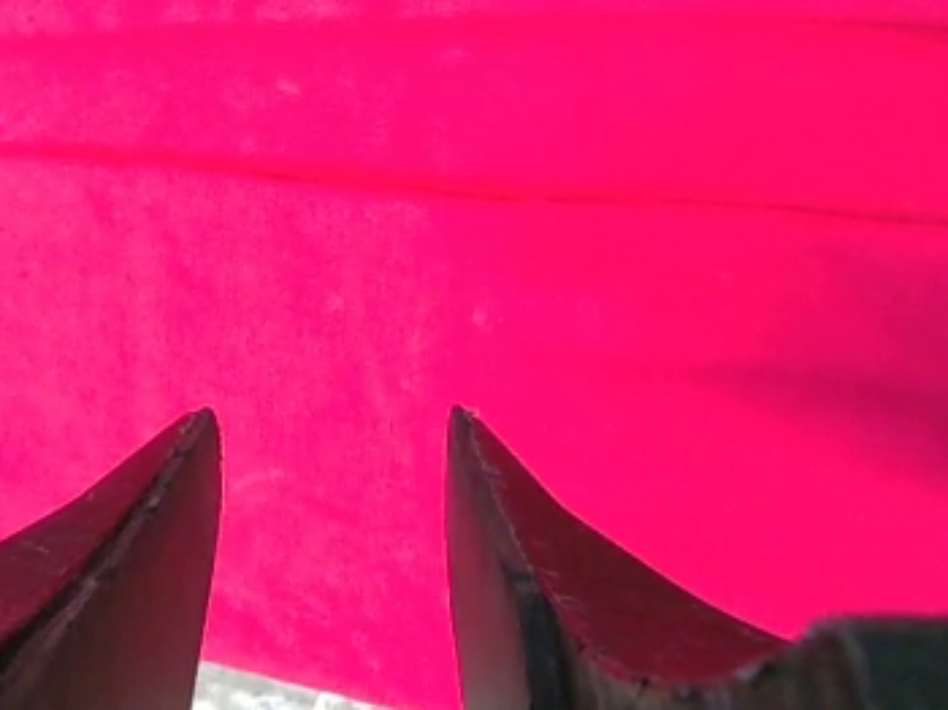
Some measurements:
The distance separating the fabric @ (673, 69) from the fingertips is 3.3 inches.
